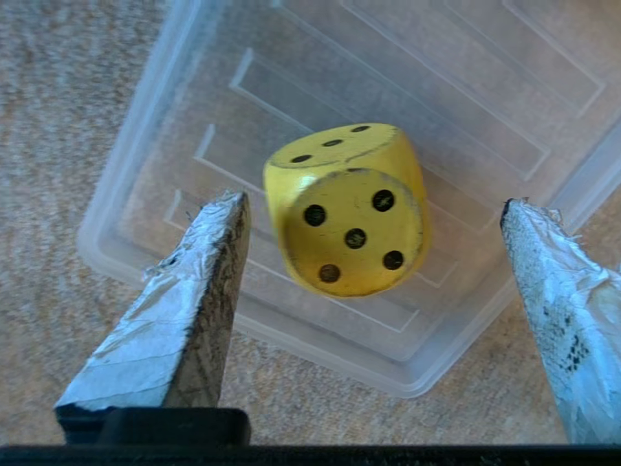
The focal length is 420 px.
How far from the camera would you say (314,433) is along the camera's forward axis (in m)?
0.254

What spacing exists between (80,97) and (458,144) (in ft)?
0.518

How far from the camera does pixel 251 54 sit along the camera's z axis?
0.164m

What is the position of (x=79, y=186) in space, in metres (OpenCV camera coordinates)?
(-0.100, -0.020, 0.188)

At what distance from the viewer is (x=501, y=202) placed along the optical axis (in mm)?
192

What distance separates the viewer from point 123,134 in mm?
176

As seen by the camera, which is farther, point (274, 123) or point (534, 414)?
point (534, 414)

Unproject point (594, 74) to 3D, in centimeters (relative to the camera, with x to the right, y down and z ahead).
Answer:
(12.1, -6.8, 16.8)

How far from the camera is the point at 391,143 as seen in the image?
133 millimetres

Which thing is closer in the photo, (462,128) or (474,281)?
(462,128)

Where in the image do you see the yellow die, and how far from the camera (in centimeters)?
(350, 210), 13.2 centimeters

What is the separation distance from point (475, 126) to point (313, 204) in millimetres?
92

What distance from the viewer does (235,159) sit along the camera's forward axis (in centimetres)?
18.1

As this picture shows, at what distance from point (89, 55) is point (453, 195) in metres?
0.161

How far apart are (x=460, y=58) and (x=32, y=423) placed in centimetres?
29.2

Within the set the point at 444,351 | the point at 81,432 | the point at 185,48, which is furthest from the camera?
the point at 444,351

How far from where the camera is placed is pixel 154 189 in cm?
18.6

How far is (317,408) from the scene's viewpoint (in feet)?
0.809
